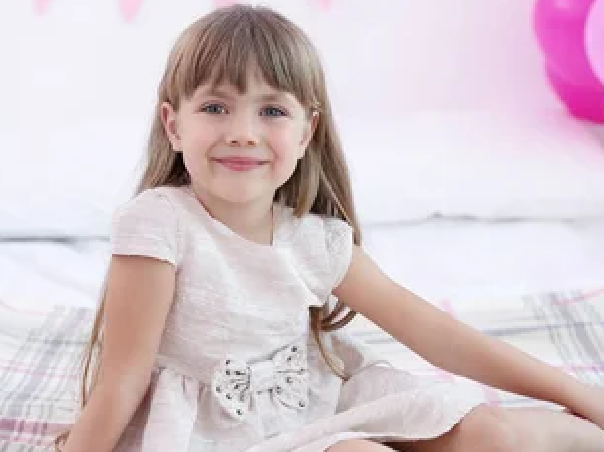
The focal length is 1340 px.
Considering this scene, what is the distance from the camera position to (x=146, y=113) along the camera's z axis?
289 cm

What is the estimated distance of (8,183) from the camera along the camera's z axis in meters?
2.47

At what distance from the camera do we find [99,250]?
2441 mm

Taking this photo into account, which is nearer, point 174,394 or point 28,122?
point 174,394

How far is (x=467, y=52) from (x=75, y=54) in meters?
0.86

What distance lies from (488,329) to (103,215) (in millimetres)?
776

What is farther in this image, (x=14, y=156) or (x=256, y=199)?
(x=14, y=156)

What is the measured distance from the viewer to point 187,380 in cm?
145

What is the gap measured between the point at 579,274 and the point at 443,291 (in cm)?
24

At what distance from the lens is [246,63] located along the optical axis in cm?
138

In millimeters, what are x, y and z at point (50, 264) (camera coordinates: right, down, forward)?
(-441, 67, 2341)

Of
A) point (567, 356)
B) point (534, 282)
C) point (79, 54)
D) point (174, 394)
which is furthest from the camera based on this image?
point (79, 54)

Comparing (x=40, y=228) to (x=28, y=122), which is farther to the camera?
(x=28, y=122)

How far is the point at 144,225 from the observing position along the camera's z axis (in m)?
1.42

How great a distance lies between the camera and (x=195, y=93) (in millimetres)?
1401

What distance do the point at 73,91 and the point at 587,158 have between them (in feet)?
3.64

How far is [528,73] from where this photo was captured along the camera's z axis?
2.93 meters

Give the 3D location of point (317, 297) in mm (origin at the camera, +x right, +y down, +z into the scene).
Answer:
(17, 80, 1511)

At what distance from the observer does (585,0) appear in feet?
8.55

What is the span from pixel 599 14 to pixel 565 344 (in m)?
0.69

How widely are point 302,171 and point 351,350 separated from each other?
0.22 metres

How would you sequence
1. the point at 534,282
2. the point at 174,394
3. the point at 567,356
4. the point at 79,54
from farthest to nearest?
the point at 79,54
the point at 534,282
the point at 567,356
the point at 174,394

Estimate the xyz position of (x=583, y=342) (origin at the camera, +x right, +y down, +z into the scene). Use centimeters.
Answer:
(40, 17, 195)
